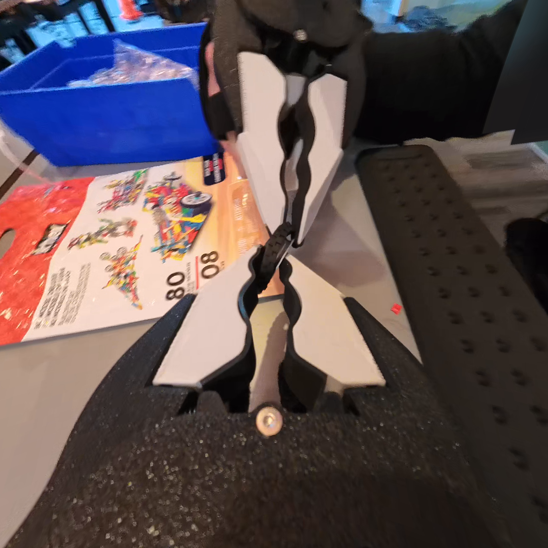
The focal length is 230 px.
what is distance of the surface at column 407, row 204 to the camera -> Maybe 24.8 centimetres.
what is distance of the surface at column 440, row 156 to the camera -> Maybe 152.5 centimetres.
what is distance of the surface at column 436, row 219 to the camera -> Maybe 23.4 centimetres.
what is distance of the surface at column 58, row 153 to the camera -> Maybe 34.6 centimetres.
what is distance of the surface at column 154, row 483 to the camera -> Maybe 4.2 centimetres.
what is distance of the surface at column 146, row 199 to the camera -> Maybe 30.5 centimetres.
